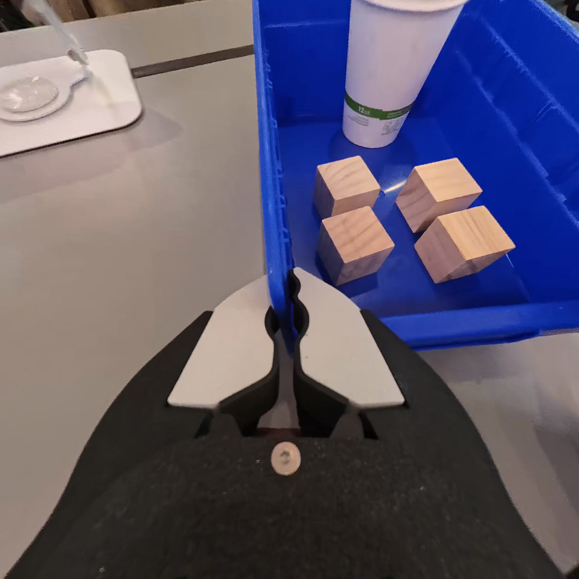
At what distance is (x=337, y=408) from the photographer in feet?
0.214

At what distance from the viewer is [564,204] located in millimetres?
170

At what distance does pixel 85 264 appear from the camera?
0.211m

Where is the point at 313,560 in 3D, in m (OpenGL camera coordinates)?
(0.004, -0.042, -0.037)

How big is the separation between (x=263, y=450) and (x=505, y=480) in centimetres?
20.1

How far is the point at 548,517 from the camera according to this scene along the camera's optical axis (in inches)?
5.89

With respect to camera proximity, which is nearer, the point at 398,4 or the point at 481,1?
the point at 398,4

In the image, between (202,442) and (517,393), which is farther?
(517,393)

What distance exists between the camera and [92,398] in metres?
0.171

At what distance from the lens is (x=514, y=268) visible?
0.204 metres

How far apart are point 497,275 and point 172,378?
0.823 feet

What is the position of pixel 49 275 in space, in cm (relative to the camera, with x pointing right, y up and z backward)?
(-20.4, 1.2, -20.6)

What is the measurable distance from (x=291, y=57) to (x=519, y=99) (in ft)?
0.658

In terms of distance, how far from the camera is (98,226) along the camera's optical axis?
22.7cm

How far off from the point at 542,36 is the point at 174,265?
1.081 feet

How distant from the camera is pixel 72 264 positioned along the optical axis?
21.1cm

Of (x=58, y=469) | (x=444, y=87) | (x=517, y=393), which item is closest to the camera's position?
(x=58, y=469)

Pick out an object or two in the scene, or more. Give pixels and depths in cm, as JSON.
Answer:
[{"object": "grey table", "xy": [125, 250], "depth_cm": 21.7}, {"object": "blue plastic bin", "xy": [469, 326], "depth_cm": 13.1}]
